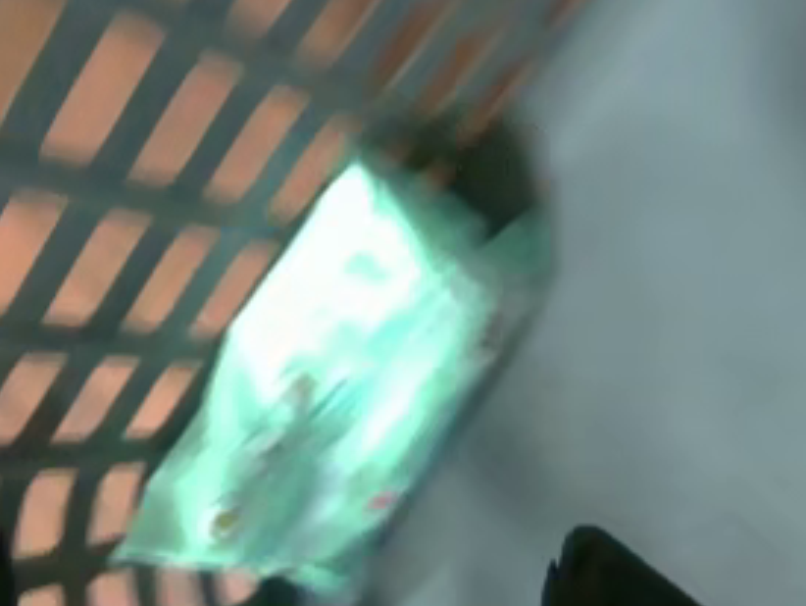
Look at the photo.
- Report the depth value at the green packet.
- 22.9 cm
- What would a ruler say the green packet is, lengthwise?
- 11.0 cm
